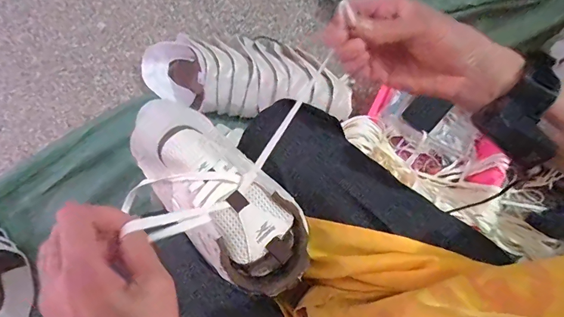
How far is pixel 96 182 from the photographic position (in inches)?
33.21

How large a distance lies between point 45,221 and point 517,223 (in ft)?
3.281

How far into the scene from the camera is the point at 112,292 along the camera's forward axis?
0.692 ft

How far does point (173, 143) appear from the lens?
1.181 feet

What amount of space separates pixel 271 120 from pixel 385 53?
0.166m

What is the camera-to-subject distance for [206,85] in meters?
0.768

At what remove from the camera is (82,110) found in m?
0.885

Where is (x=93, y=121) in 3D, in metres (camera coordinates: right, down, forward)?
(-0.455, -0.089, 0.880)

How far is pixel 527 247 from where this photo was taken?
725mm

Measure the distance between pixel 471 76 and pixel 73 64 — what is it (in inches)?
37.00

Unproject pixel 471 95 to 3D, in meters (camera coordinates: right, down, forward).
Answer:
(0.168, -0.056, 0.322)

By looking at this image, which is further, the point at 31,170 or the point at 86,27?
the point at 86,27

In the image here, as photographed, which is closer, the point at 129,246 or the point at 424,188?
the point at 129,246

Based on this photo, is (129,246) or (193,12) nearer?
(129,246)

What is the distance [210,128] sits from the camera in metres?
0.400

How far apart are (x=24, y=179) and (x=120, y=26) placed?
1.473 ft

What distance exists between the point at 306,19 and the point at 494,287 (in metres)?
0.843

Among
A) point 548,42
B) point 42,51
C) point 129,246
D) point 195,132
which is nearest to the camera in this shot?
point 129,246

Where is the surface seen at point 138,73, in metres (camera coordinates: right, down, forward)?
(-0.366, -0.216, 0.923)

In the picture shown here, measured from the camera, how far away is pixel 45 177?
0.819 meters

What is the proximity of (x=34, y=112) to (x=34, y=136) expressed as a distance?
66mm

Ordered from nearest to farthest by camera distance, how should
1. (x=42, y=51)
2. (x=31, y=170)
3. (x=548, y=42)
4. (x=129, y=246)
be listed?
(x=129, y=246) < (x=548, y=42) < (x=31, y=170) < (x=42, y=51)

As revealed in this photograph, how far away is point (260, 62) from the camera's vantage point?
781 mm
